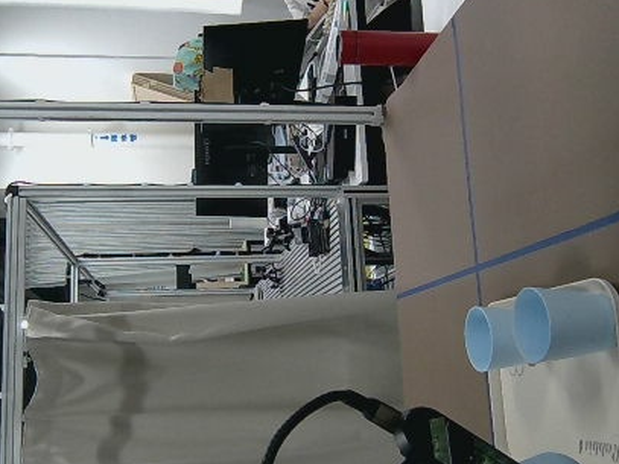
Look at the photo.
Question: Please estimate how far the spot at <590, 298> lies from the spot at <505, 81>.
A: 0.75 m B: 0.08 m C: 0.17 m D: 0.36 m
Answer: D: 0.36 m

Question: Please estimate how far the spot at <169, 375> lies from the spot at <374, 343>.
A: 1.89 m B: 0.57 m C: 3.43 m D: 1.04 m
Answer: B: 0.57 m

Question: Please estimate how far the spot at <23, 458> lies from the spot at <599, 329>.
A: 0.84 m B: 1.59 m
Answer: B: 1.59 m

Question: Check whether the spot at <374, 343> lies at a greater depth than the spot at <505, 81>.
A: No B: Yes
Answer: B: Yes

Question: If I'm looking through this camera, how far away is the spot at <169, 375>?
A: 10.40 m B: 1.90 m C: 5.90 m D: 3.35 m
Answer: B: 1.90 m

